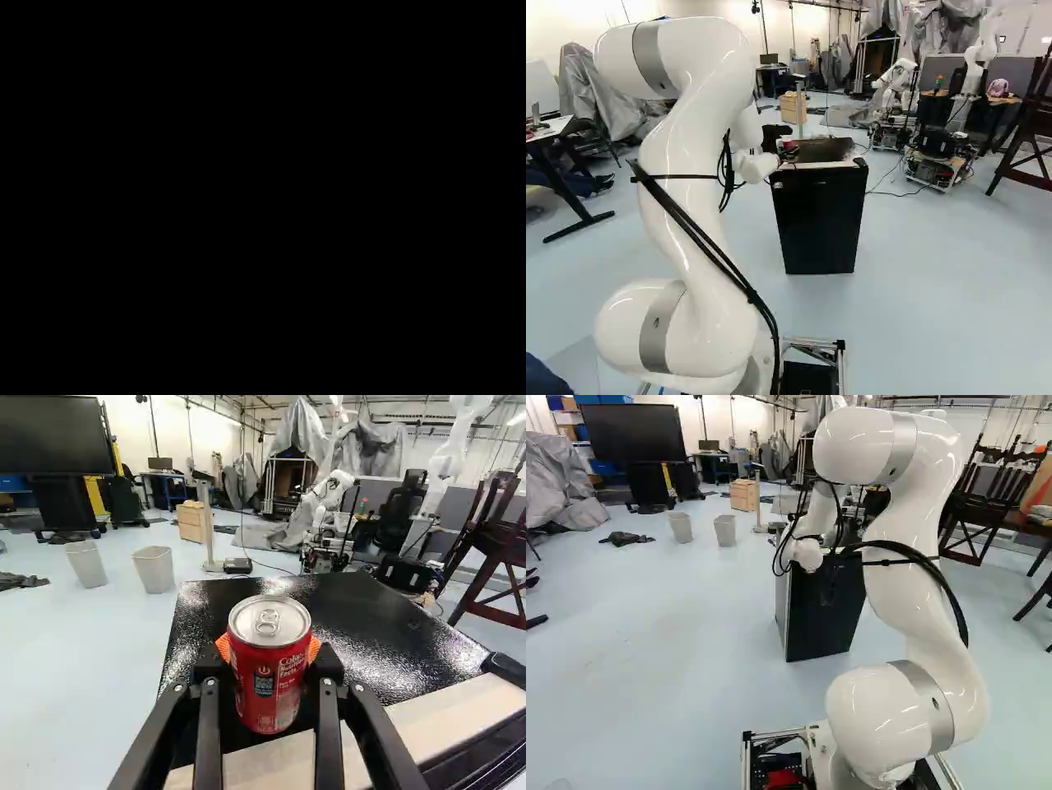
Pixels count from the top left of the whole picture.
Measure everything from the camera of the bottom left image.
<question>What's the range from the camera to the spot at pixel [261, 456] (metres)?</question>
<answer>7.01 m</answer>
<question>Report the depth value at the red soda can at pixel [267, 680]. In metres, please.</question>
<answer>0.14 m</answer>
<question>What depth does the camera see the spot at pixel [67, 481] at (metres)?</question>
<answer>2.67 m</answer>
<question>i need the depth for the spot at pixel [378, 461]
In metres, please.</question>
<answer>3.37 m</answer>
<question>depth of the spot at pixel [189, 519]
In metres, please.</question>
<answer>3.21 m</answer>
